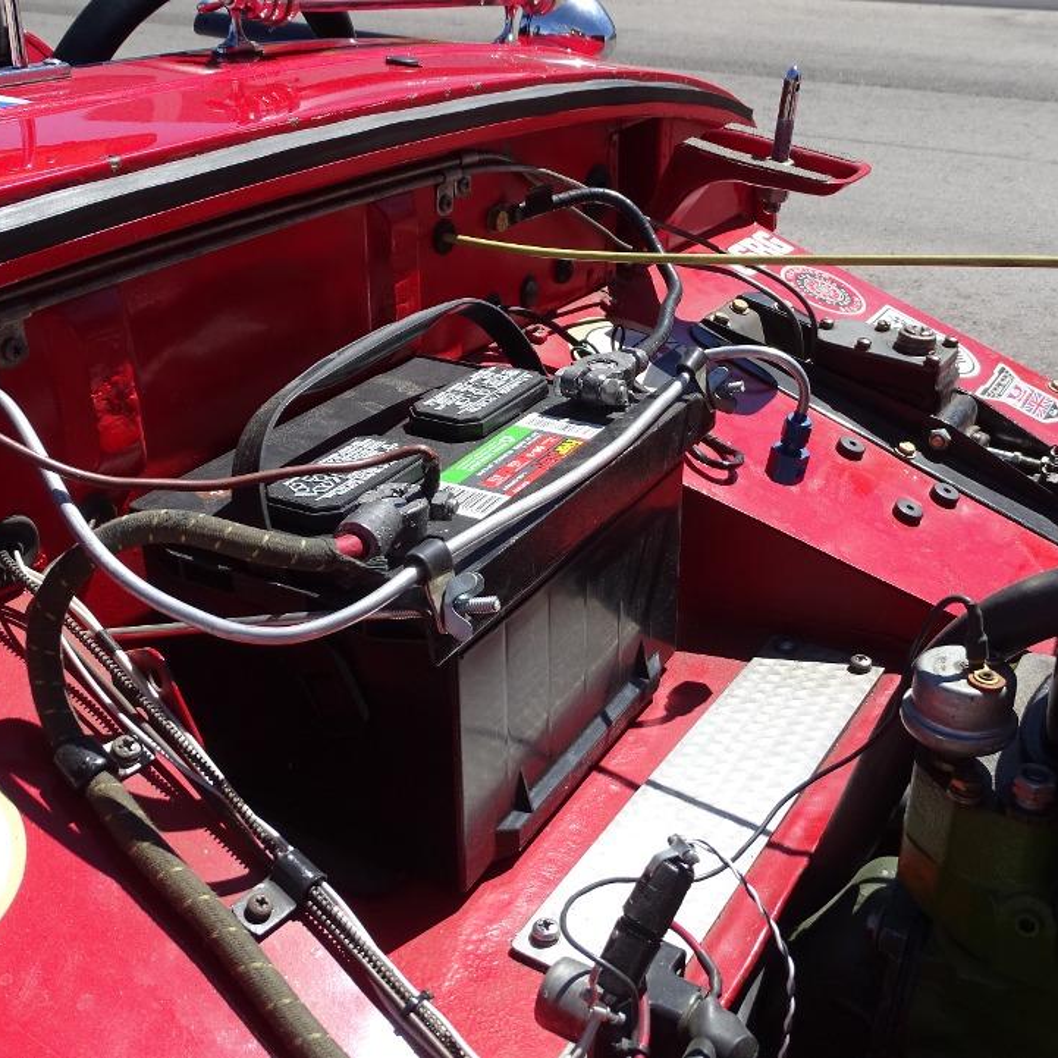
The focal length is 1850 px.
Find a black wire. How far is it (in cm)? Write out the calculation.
Location: (876, 730)
Opposite edges: (705, 879), (975, 602)
Apparent size = sqrt((975 - 705)**2 + (879 - 602)**2) = 387 px
Real size ~ 17.9 cm
Depth = focal length * real size / apparent size = 1850 * 17.9 / 387 = 85.6 cm
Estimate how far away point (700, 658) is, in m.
0.98
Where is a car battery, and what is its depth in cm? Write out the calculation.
Location: (417, 687)
Opposite edges: (276, 816), (653, 370)
Apparent size = sqrt((653 - 276)**2 + (816 - 370)**2) = 584 px
Real size ~ 24.9 cm
Depth = focal length * real size / apparent size = 1850 * 24.9 / 584 = 78.9 cm
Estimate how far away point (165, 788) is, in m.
0.71
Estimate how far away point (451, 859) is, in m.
0.78
